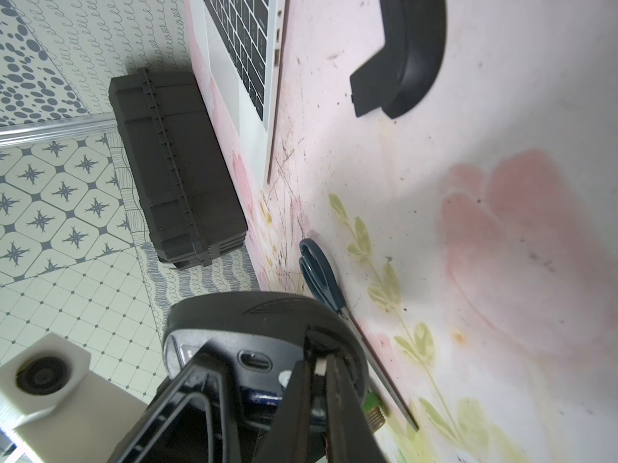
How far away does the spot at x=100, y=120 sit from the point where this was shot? 70.6 centimeters.
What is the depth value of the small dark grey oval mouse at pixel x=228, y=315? 11.0 centimeters.
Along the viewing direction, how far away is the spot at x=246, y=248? 71.0 centimeters.
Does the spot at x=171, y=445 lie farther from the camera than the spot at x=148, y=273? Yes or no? No.
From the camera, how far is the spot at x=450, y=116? 9.3 centimeters.
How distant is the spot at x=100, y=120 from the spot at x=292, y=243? 73.0 centimeters.
